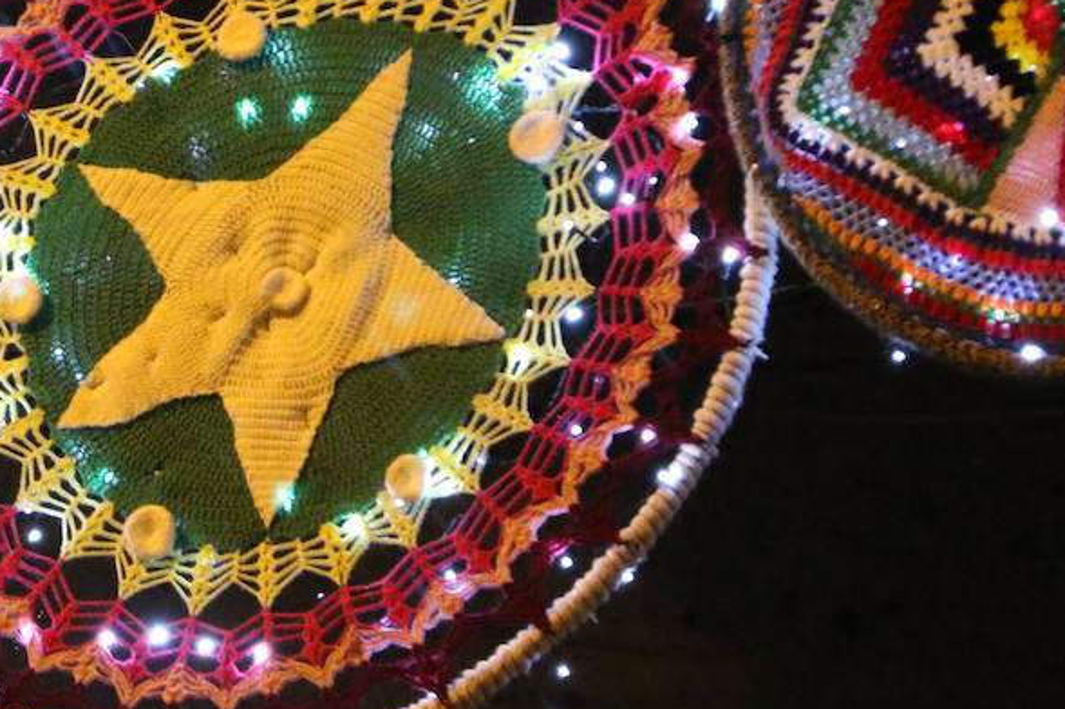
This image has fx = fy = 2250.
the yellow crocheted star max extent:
0.37m.
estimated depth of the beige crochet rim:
1.52m.
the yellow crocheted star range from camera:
1.64m.
